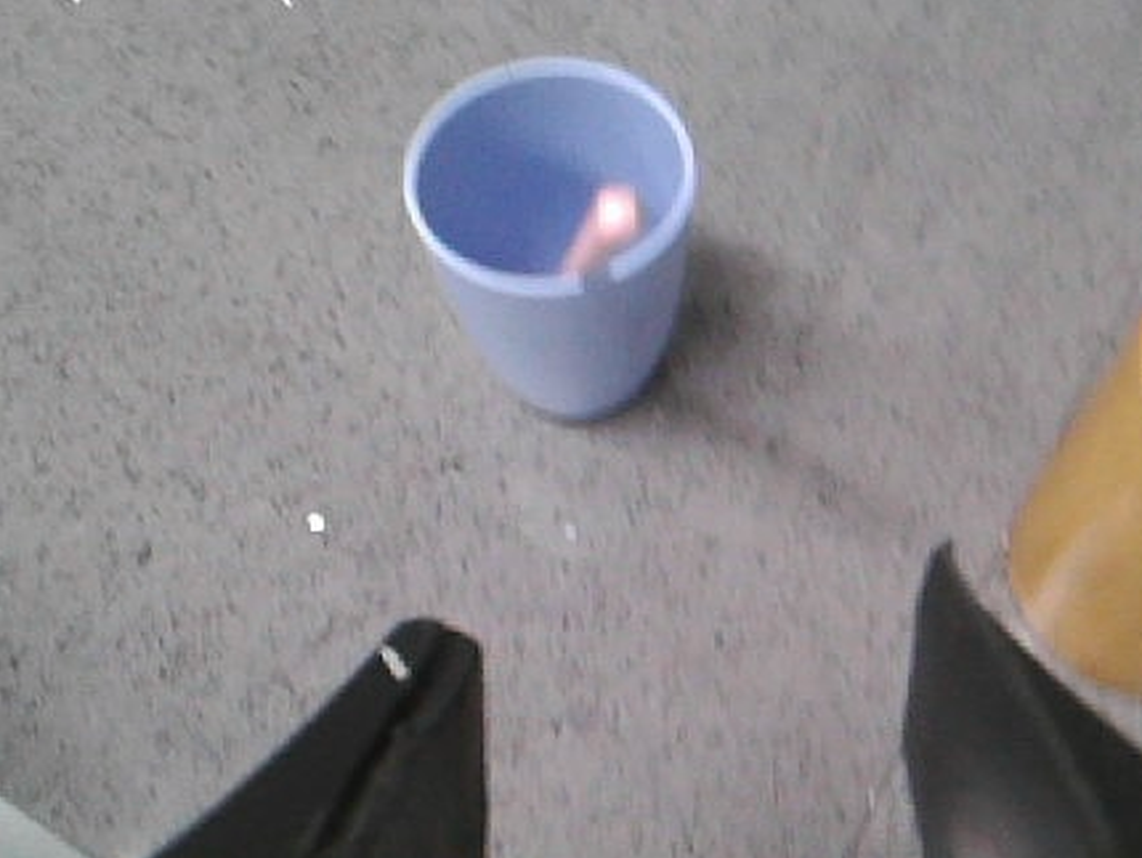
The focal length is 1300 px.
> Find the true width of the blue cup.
7.5 centimeters
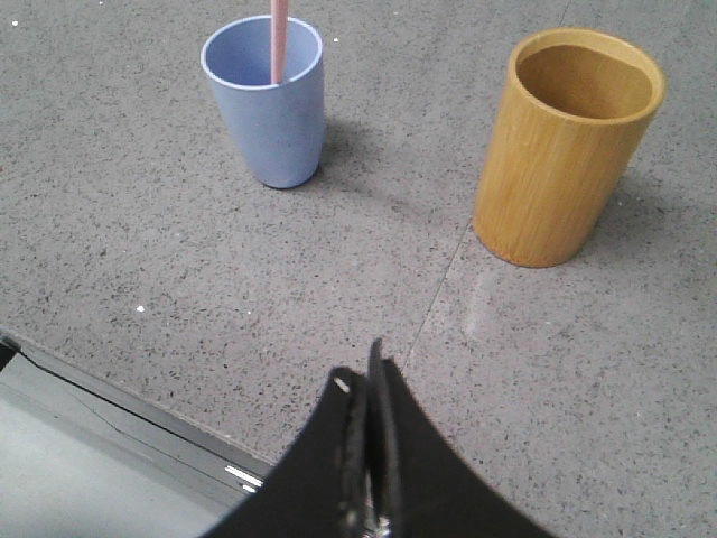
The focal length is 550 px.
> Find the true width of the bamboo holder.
7.7 centimeters
